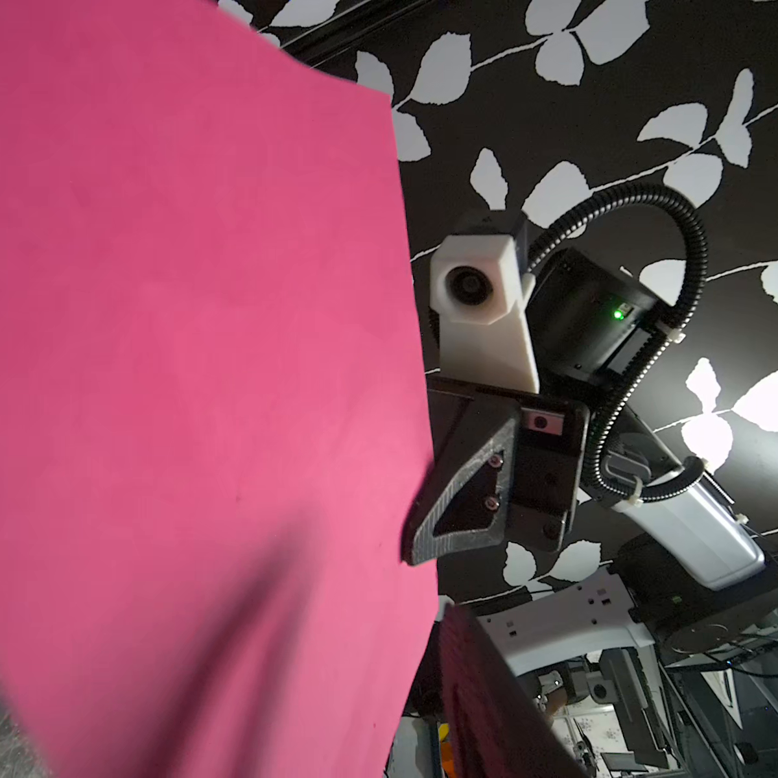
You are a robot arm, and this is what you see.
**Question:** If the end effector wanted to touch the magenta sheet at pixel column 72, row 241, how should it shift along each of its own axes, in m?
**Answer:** 0.028 left, then 0.080 up, then 0.018 back

